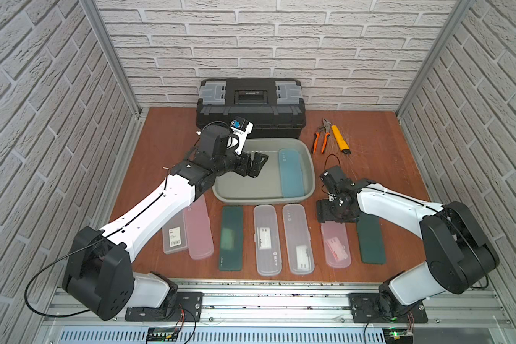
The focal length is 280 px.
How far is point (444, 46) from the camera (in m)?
0.984
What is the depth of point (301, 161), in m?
1.049
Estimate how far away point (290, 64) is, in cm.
109.1
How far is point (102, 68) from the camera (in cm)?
100.4
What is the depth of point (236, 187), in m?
0.985
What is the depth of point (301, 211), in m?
0.928
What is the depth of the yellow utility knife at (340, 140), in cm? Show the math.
True span ≈ 14.0 cm
Opposite edges: (331, 126), (348, 154)
Apparent span = √((348 − 331)² + (154 − 126)²) = 33 px
Distance from the camera = focal length × true span / apparent span = 280 × 14.0 / 33 = 118.8 cm
